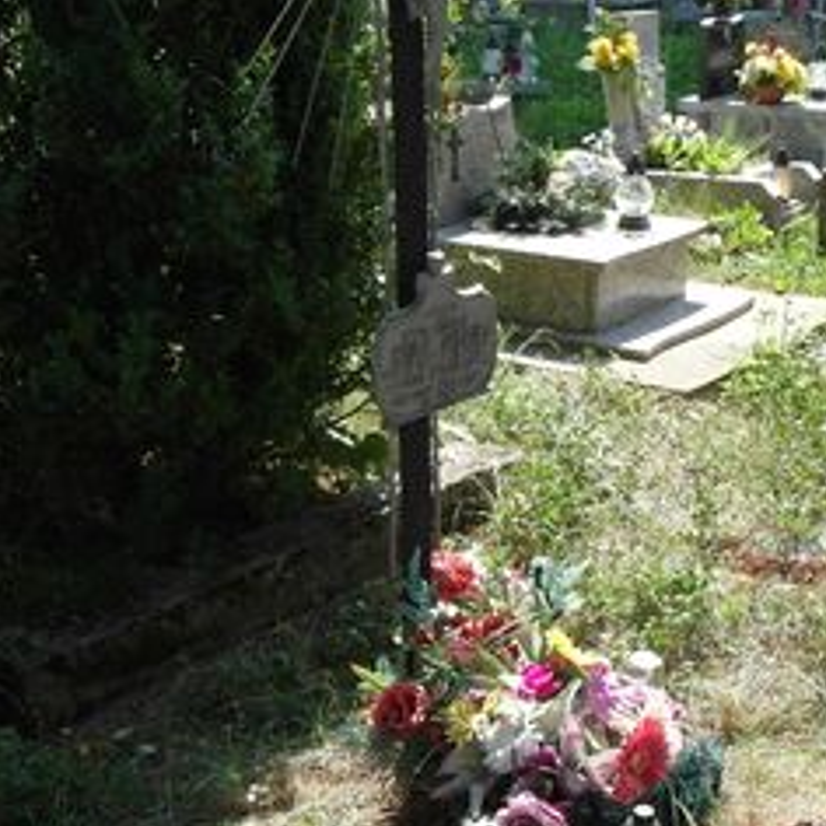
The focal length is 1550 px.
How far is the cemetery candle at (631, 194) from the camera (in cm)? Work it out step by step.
Edges: (634, 157), (634, 231)
Physical size ≈ 27.0 cm
Apparent size = 231 − 157 = 74 px
Distance = focal length × physical size / apparent size = 1550 × 27.0 / 74 = 565.5 cm
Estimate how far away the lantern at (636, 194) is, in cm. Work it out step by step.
Edges: (634, 157), (634, 231)
Physical size ≈ 27.0 cm
Apparent size = 231 − 157 = 74 px
Distance = focal length × physical size / apparent size = 1550 × 27.0 / 74 = 565.5 cm
